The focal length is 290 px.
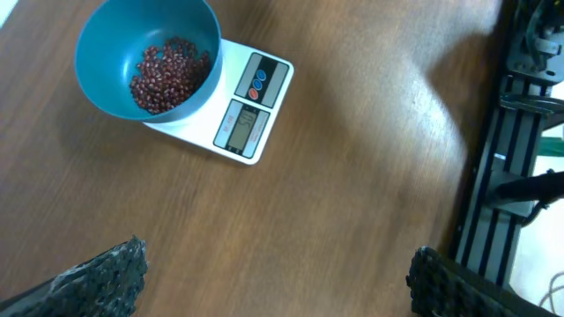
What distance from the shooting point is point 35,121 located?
0.42m

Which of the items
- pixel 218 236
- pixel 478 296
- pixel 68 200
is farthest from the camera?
pixel 68 200

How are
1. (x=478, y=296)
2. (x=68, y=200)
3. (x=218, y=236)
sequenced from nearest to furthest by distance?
(x=478, y=296) < (x=218, y=236) < (x=68, y=200)

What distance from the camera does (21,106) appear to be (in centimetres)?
42.9

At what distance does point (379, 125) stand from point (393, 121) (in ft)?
0.07

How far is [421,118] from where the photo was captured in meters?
0.38

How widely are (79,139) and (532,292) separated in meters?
0.61

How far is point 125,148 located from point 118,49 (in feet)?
0.43

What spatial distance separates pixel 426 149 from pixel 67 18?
0.58m

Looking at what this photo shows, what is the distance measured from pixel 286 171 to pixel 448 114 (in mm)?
230

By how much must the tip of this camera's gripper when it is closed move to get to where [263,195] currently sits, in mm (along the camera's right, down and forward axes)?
(-25, 13, 278)

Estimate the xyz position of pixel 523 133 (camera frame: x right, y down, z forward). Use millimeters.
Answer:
(300, -32, 354)

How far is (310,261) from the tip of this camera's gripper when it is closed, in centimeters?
27.5

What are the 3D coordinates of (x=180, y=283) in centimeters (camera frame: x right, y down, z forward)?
(-12.8, 15.7, 35.7)

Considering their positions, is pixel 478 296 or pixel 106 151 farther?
pixel 106 151

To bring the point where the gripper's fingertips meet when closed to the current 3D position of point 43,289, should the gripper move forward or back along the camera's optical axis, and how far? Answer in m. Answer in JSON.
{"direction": "back", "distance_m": 0.033}

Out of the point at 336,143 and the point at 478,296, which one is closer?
the point at 478,296

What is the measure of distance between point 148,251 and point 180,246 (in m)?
0.04

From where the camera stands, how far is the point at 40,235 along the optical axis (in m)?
0.38

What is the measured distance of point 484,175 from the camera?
342 millimetres

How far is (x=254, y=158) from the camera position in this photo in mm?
370

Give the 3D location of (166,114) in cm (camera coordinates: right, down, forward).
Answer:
(-12.1, -4.7, 29.8)

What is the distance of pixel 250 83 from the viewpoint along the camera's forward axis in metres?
0.39

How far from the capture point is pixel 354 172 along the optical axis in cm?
37.2

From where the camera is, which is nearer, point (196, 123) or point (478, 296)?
point (478, 296)

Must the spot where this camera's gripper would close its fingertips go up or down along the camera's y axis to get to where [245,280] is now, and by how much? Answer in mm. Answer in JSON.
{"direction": "down", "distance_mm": 116}

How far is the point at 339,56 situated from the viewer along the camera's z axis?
16.10 inches
